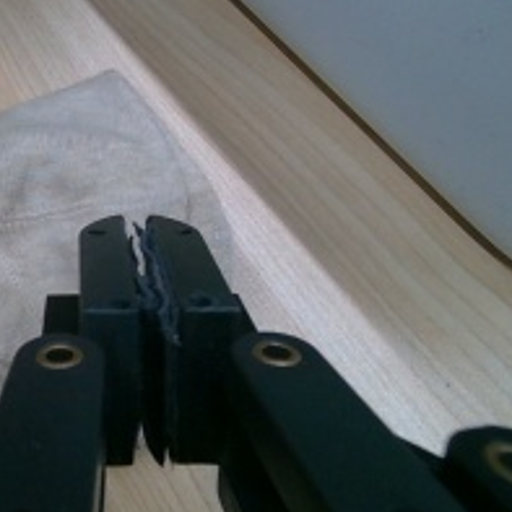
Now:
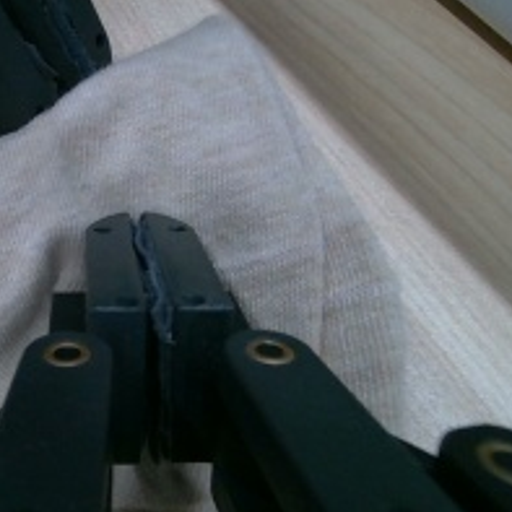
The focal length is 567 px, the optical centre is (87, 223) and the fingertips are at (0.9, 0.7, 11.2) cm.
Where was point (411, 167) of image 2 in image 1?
[255, 164]
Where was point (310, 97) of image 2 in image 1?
[187, 113]
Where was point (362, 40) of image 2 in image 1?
[225, 74]
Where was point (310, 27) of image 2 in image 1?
[189, 63]
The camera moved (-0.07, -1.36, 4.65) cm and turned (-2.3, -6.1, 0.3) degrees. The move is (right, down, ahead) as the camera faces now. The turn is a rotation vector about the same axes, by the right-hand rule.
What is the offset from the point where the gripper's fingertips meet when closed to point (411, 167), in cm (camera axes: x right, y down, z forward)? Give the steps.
Same point in image 1: (255, 164)
Lens distortion: small
With the camera's turn undone = (255, 164) rotated by (2.3, 6.1, -0.3) degrees = (324, 137)
Shift in x = 324 - 411 = -87 px
Pixels from centre = 324 - 87 = 237 px
Depth = (focal length × move right - pixels from centre × move ahead) / shift = (567 × (-0.07) - 237 × 4.65) / (-87) = (-39.69 - 1102.05) / (-87) = -1141.74 / (-87) = 13.1 cm
Right of the camera = (x - centre x) × depth / focal length = (411 - 87) × 13.1 / 567 = 7.5 cm
Down from the camera = (y - centre y) × depth / focal length = (167 - 223) × 13.1 / 567 = -1.3 cm
Offset = (right, down, depth) - fingertips = (7.5, -1.3, 13.1) - (0.9, 0.7, 11.2) = (6.6, -2.0, 1.9) cm
Would the fingertips close on that exact spot? no
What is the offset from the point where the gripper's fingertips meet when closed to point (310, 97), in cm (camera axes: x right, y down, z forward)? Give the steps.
Same point in image 1: (187, 113)
Lens distortion: small
With the camera's turn undone = (187, 113) rotated by (2.3, 6.1, -0.3) degrees = (251, 85)
Shift in x = 251 - 310 = -59 px
Pixels from centre = 251 - 87 = 164 px
Depth = (focal length × move right - pixels from centre × move ahead) / shift = (567 × (-0.07) - 164 × 4.65) / (-59) = (-39.69 - 762.6) / (-59) = -802.29 / (-59) = 13.6 cm
Right of the camera = (x - centre x) × depth / focal length = (310 - 87) × 13.6 / 567 = 5.3 cm
Down from the camera = (y - centre y) × depth / focal length = (97 - 223) × 13.6 / 567 = -3.0 cm
Offset = (right, down, depth) - fingertips = (5.3, -3.0, 13.6) - (0.9, 0.7, 11.2) = (4.4, -3.7, 2.4) cm
Would the fingertips close on that exact spot? no
